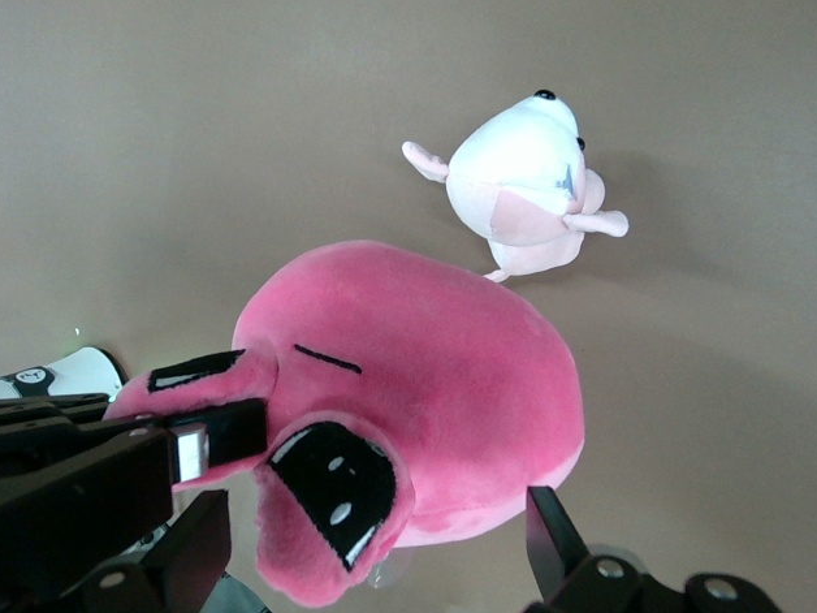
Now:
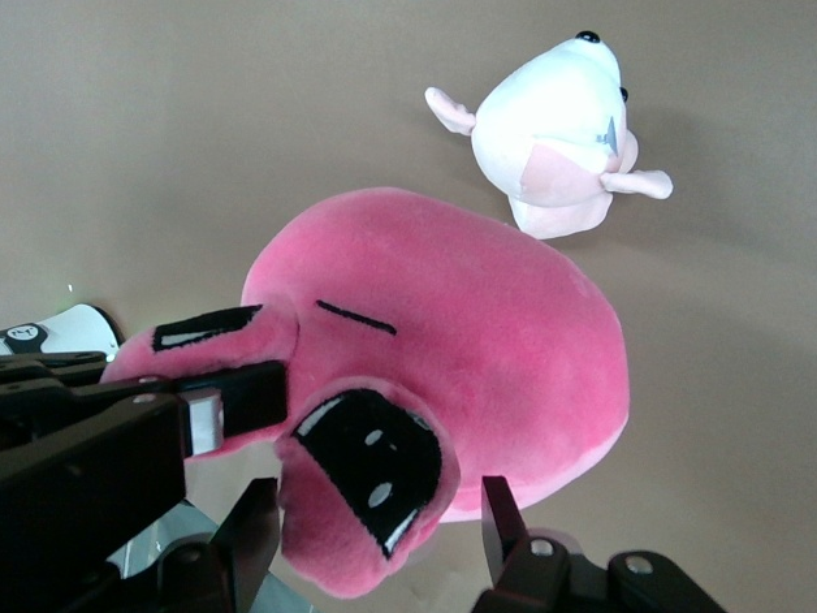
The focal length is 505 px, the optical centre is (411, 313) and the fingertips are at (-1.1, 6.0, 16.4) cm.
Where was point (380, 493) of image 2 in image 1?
[340, 512]
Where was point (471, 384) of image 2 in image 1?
[427, 416]
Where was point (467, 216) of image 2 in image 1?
[431, 265]
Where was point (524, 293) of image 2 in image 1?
[478, 334]
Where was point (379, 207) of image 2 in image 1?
[351, 260]
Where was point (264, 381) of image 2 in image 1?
[245, 417]
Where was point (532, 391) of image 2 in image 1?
[484, 421]
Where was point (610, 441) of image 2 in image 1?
[567, 466]
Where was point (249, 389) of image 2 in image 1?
[231, 424]
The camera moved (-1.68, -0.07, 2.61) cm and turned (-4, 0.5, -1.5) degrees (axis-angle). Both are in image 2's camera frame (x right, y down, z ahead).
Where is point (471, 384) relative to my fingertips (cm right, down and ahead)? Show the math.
Same point in image 1: (427, 416)
Lens distortion: small
Corrected for the turn = (427, 416) rotated by (4, -0.5, 1.5) degrees = (420, 380)
Parallax in x = 420 - 471 = -51 px
Pixels from centre = 420 - 411 = 9 px
Depth = (focal length * move right - pixels from centre * move ahead) / parallax = (505 * (-1.68) - 9 * 2.61) / (-51) = (-848.4 - 23.49) / (-51) = -871.89 / (-51) = 17.1 cm
Right of the camera = (x - centre x) * depth / focal length = (471 - 411) * 17.1 / 505 = 2.0 cm
Down from the camera = (y - centre y) * depth / focal length = (384 - 313) * 17.1 / 505 = 2.4 cm
Offset = (right, down, depth) - fingertips = (2.0, 2.4, 17.1) - (-1.1, 6.0, 16.4) = (3.1, -3.6, 0.7) cm
Would the fingertips close on that exact spot? no
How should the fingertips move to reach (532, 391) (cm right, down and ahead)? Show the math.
Same point in image 1: (484, 421)
Lens distortion: small
Corrected for the turn = (484, 421) rotated by (4, -0.5, 1.5) degrees = (476, 386)
Parallax in x = 476 - 532 = -56 px
Pixels from centre = 476 - 411 = 65 px
Depth = (focal length * move right - pixels from centre * move ahead) / parallax = (505 * (-1.68) - 65 * 2.61) / (-56) = (-848.4 - 169.65) / (-56) = -1018.05 / (-56) = 18.2 cm
Right of the camera = (x - centre x) * depth / focal length = (532 - 411) * 18.2 / 505 = 4.4 cm
Down from the camera = (y - centre y) * depth / focal length = (391 - 313) * 18.2 / 505 = 2.8 cm
Offset = (right, down, depth) - fingertips = (4.4, 2.8, 18.2) - (-1.1, 6.0, 16.4) = (5.5, -3.2, 1.8) cm
Would the fingertips close on that exact spot? no
